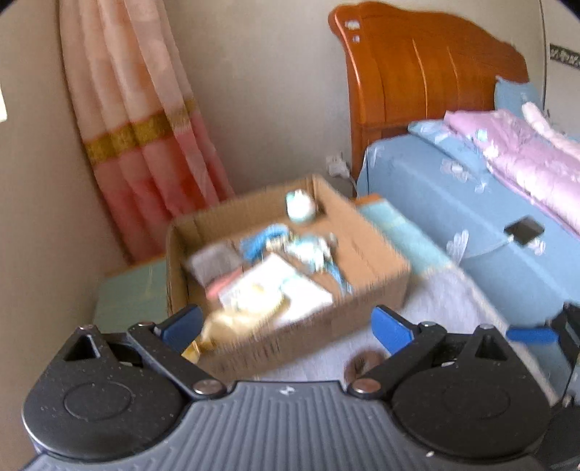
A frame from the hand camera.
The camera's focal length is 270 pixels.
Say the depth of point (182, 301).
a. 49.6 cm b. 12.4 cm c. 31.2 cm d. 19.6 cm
c

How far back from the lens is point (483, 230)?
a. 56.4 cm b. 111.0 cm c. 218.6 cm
a

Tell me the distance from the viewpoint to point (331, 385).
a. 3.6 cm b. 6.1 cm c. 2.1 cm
b

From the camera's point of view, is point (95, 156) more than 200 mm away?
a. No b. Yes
b

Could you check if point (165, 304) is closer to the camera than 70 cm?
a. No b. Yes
b

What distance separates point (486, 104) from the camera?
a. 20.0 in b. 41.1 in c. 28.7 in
b

